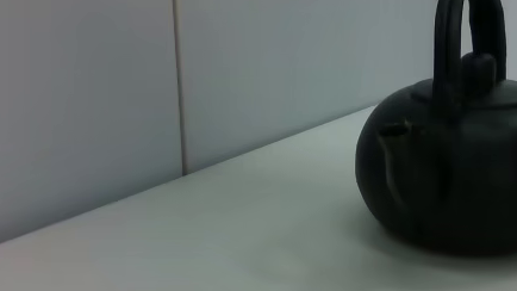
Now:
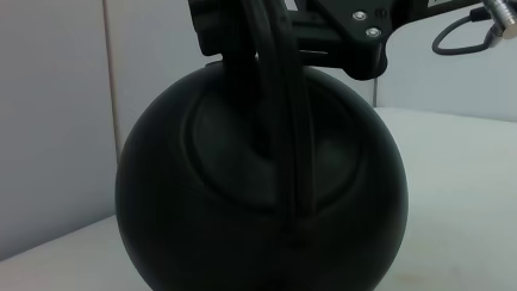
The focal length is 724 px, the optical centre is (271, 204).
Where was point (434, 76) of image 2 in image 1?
hidden
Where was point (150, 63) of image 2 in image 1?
[214, 30]
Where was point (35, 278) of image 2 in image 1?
[102, 233]
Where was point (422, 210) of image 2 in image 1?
hidden
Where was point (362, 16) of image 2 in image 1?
moved
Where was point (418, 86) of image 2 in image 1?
hidden
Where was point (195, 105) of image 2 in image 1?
moved
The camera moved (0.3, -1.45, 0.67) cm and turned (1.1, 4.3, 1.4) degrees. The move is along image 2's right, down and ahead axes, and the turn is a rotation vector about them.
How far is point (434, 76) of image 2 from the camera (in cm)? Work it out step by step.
Same point in image 1: hidden, so can't triangulate
Depth ≈ 80.0 cm
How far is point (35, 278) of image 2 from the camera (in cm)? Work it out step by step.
Same point in image 1: (102, 233)
Lens distortion: small
Corrected for the turn = (102, 233) rotated by (-1.1, -4.3, -1.4) degrees = (44, 253)
Shift in y = 253 - 278 = -25 px
Pixels from centre = 253 - 204 = 49 px
Depth = (focal length × move down - pixels from centre × move ahead) / shift = (724 × (-1.45) - 49 × 0.67) / (-25) = (-1049.8 - 32.83) / (-25) = -1082.63 / (-25) = 43.3 cm
